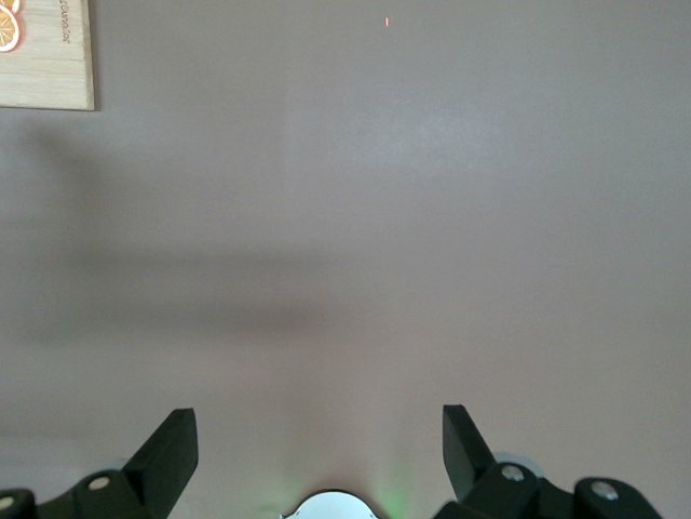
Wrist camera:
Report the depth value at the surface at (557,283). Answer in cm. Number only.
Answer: 63.7
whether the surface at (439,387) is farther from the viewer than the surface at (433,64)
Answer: yes
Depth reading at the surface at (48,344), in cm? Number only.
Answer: 66.3
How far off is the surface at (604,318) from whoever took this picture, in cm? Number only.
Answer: 64.6
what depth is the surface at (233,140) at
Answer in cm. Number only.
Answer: 60.3
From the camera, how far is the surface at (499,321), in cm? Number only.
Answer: 64.9
